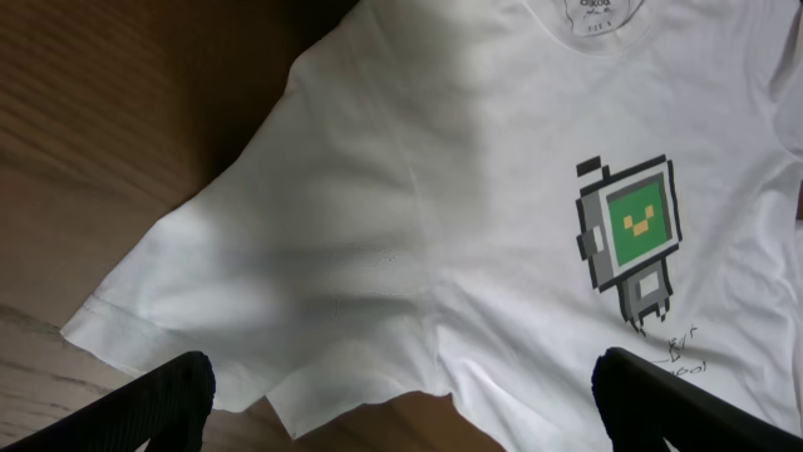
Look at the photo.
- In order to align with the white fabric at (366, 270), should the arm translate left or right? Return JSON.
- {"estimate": "left"}
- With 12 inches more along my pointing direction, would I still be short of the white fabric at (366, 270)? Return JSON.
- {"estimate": false}
